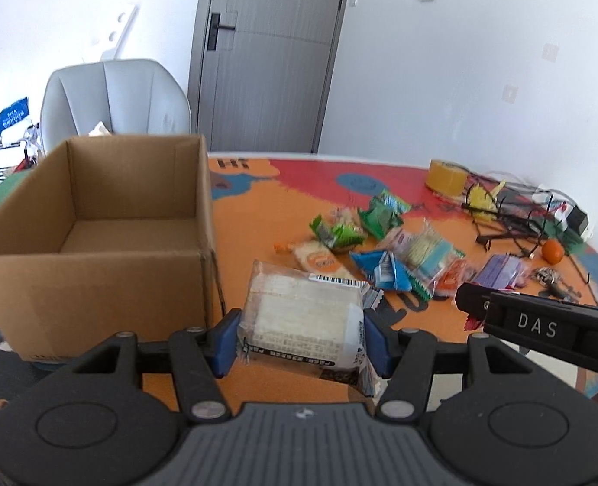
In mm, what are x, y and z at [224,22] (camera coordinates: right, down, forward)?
(-426, -1241, 1479)

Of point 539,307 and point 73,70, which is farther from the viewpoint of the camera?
point 73,70

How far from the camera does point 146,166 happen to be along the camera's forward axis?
29.8 centimetres

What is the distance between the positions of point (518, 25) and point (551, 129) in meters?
0.351

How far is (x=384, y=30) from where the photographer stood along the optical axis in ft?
4.178

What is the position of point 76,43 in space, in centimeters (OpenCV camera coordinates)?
(-125.9, -111.1, 122.5)

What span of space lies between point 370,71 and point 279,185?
51.19 inches

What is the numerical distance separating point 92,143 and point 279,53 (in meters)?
1.752

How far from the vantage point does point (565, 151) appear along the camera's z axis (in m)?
0.596

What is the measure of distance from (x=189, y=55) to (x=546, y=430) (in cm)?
196.3

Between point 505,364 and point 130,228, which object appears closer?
point 505,364

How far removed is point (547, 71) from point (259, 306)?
0.968 metres

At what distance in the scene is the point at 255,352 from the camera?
0.130 m

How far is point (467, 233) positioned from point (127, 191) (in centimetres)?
46.3

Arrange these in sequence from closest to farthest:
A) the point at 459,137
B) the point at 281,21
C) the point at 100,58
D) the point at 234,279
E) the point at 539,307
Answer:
the point at 539,307 < the point at 234,279 < the point at 459,137 < the point at 100,58 < the point at 281,21

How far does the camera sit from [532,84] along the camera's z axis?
2.132 feet

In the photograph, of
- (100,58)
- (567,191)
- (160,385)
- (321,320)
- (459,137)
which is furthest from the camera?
(100,58)

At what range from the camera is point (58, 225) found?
251mm

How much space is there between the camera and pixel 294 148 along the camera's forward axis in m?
2.087

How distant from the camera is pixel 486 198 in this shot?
0.503 m

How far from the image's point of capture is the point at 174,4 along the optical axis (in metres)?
1.317

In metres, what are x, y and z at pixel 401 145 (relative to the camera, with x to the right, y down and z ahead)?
(0.433, -0.412, 1.273)

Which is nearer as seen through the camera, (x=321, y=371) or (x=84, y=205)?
(x=321, y=371)
